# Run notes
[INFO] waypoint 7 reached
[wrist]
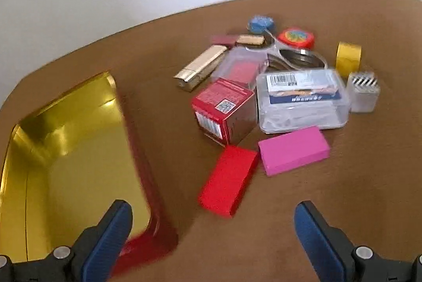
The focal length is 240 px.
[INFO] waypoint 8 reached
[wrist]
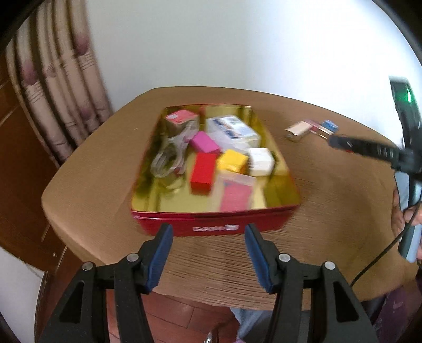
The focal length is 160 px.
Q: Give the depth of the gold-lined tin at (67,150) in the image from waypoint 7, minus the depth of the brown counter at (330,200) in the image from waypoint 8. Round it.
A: 9cm
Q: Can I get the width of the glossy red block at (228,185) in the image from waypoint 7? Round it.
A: 3cm
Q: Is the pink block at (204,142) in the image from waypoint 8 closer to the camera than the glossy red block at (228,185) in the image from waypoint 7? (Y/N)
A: N
